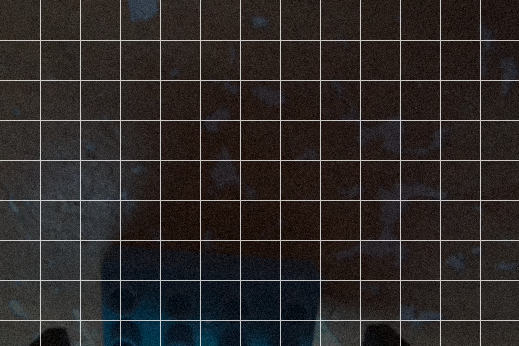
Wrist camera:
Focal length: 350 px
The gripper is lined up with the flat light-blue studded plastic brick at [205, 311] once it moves 4 millimetres to the left and 5 millimetres up.
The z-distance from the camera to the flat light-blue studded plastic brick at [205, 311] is 98 millimetres.
